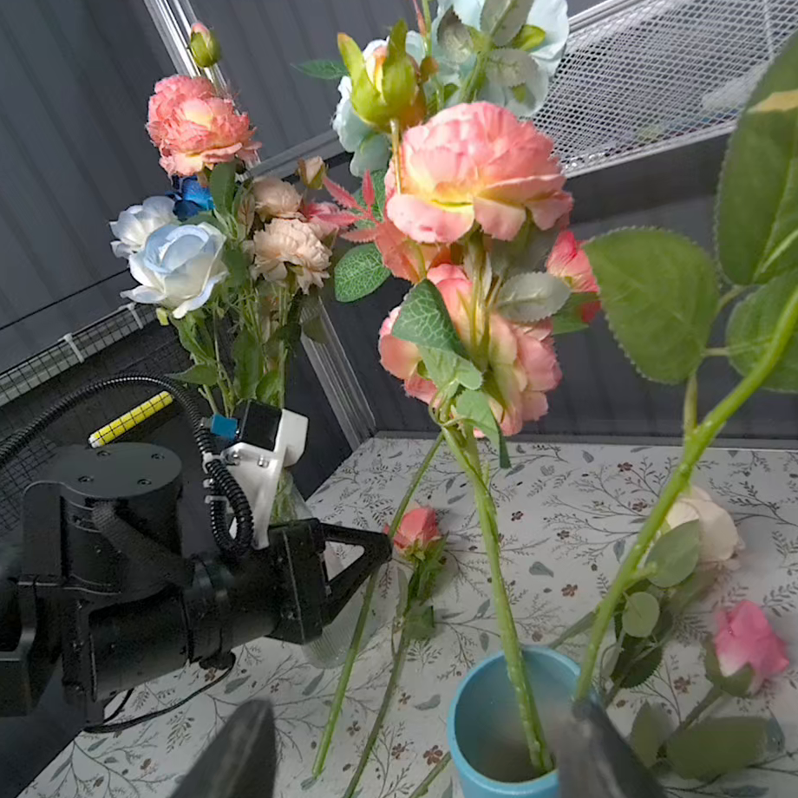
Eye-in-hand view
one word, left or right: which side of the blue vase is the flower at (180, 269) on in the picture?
left
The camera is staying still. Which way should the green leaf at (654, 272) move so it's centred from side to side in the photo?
left
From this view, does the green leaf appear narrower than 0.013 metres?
No
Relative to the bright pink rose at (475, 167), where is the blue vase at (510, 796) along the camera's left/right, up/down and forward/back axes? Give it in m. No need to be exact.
right by 0.02; down by 0.23; forward by 0.03
